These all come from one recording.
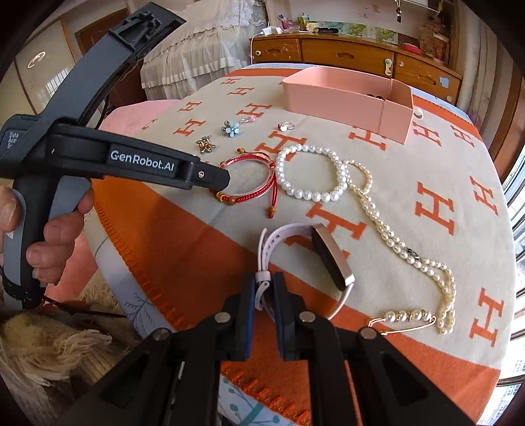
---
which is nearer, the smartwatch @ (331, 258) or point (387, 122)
Comparing the smartwatch @ (331, 258) with point (387, 122), the nearer to the camera is the smartwatch @ (331, 258).
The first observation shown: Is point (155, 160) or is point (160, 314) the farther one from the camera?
Checking point (155, 160) against point (160, 314), the farther from the camera turns out to be point (160, 314).
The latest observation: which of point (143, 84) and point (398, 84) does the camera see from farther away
Between point (398, 84) and point (143, 84), the one that lies farther from the camera is point (143, 84).
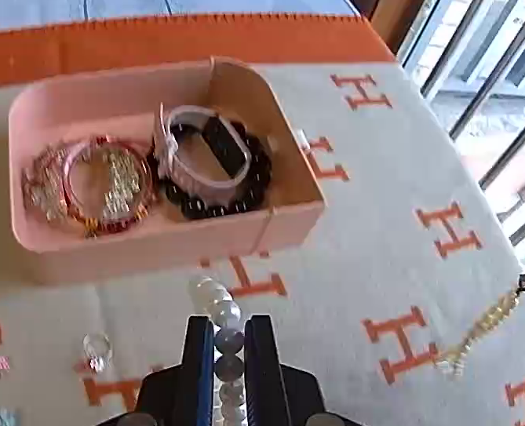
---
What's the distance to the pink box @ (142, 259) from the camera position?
From the viewpoint of this photo, the pink box @ (142, 259) is 10.5 in away.
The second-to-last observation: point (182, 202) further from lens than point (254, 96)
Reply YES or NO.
NO
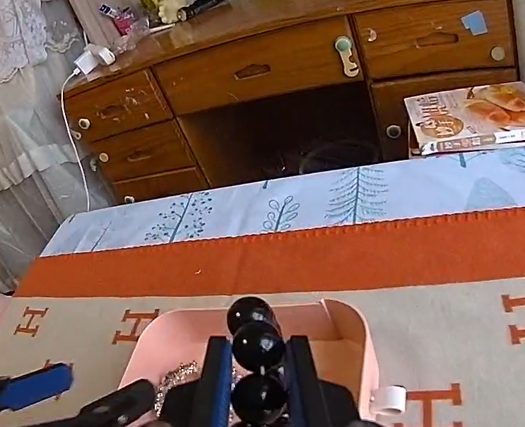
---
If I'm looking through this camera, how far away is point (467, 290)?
Point (467, 290) appears at a camera distance of 11.8 in.
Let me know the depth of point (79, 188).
The camera is separated from point (79, 188) by 51.5 in.
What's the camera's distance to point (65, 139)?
The camera sees point (65, 139) at a depth of 49.0 in.
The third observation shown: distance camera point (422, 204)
Measured from the camera, point (422, 204) is 15.4 in away.
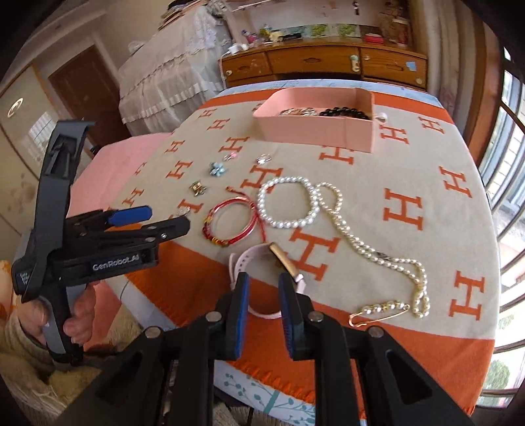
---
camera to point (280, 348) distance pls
The range from the camera to point (280, 348) is 5.5 in.
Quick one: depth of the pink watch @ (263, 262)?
The camera sees the pink watch @ (263, 262) at a depth of 7.4 in.
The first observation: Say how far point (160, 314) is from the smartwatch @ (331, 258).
The distance of point (160, 314) from the smartwatch @ (331, 258) is about 5.0 in.
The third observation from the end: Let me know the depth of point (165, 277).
Measured from the camera, point (165, 277) is 11.2 in away.
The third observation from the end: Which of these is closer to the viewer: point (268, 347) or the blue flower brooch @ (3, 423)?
Point (268, 347) and the blue flower brooch @ (3, 423) differ in depth, and the closer of them is point (268, 347).
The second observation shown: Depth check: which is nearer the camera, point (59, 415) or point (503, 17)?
From the camera's viewpoint, the closer of point (59, 415) and point (503, 17) is point (59, 415).
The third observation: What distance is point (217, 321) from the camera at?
The depth at point (217, 321) is 12.8 in.
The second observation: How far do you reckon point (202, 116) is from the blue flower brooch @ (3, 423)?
The actual distance between point (202, 116) and the blue flower brooch @ (3, 423) is close to 9.2 in.
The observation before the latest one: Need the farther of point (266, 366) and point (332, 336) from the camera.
Between point (266, 366) and point (332, 336), the one lying at greater depth is point (332, 336).
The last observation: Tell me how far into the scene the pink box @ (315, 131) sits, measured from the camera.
The depth of the pink box @ (315, 131) is 9.6 in.
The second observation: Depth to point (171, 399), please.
Point (171, 399) appears at a camera distance of 3.5 in.
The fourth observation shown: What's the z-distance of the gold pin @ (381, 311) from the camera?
The estimated depth of the gold pin @ (381, 311) from the camera is 5.1 in.
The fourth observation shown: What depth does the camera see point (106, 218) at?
The distance between the lens and point (106, 218) is 6.7 in.
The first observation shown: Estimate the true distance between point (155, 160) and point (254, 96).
From point (155, 160) to point (254, 96) it is 11.9 in.
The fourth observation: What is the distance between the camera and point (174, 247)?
Seen from the camera, point (174, 247) lies at a depth of 9.0 in.
